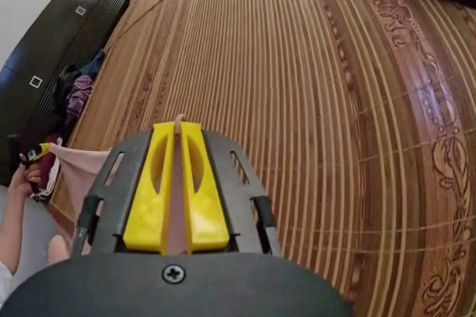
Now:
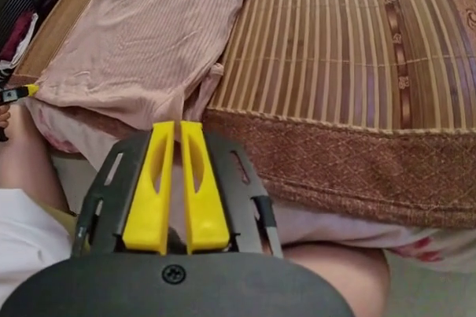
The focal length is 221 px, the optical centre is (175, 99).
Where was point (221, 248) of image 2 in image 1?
on the gripper
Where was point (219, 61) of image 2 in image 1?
hidden
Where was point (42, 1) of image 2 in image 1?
[63, 119]
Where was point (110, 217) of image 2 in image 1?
on the gripper
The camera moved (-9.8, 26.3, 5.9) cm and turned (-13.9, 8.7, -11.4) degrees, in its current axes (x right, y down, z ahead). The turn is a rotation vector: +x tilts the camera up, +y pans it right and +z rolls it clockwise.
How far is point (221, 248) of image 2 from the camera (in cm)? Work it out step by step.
Match in image 1: it moves with the camera, so can't triangulate
Estimated depth ≈ 5.7 cm
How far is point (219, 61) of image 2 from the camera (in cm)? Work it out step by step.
Match in image 1: hidden, so can't triangulate
Estimated depth ≈ 27.1 cm
